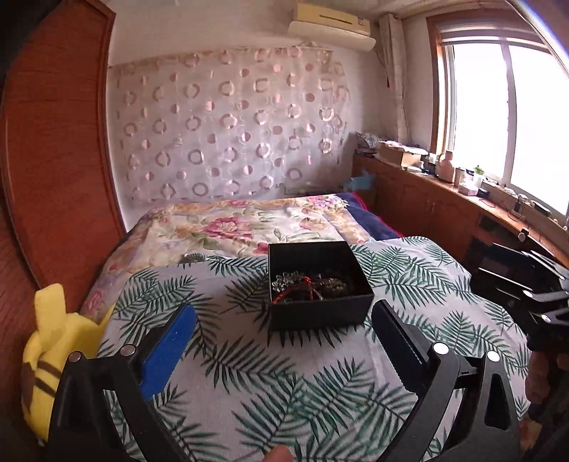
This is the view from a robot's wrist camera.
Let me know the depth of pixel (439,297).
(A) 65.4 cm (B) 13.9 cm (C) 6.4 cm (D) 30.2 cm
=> D
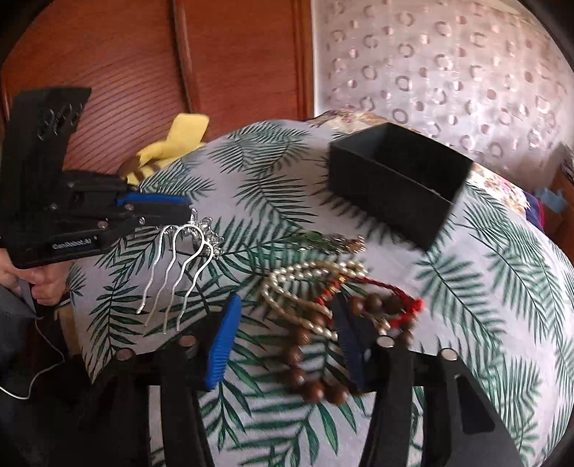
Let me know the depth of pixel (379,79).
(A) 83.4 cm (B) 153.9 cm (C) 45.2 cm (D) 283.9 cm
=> B
